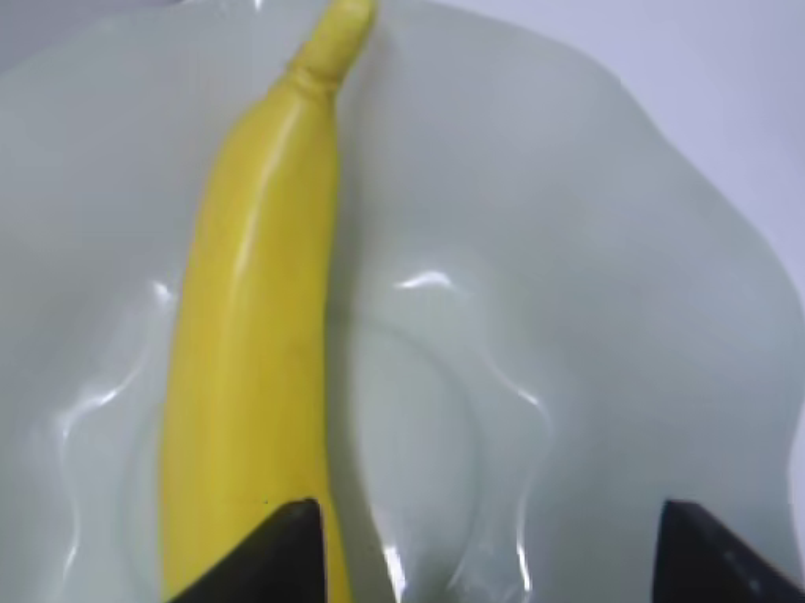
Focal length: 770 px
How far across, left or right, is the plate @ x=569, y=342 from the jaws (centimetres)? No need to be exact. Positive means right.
+2

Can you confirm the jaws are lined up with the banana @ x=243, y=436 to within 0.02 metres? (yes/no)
No.

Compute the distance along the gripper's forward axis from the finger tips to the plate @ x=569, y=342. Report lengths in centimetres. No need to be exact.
7

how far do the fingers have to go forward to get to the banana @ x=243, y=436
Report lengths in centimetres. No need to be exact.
4

